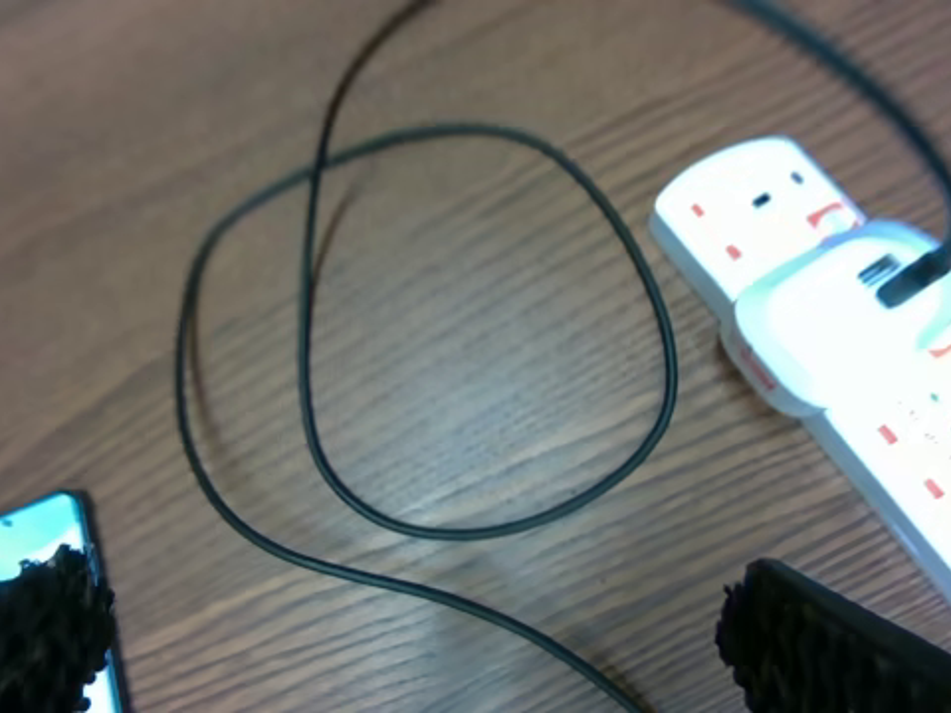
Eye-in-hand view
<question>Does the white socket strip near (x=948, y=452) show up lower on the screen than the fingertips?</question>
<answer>No.</answer>
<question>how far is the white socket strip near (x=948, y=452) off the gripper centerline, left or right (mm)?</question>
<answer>Roughly 182 millimeters right for the white socket strip near (x=948, y=452).</answer>
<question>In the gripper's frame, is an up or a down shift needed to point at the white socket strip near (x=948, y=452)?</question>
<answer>In the gripper frame, pointing straight at the white socket strip near (x=948, y=452) requires the gripper to move down.</answer>
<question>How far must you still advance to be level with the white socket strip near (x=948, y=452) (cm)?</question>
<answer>Around 12.0 centimeters to go.</answer>
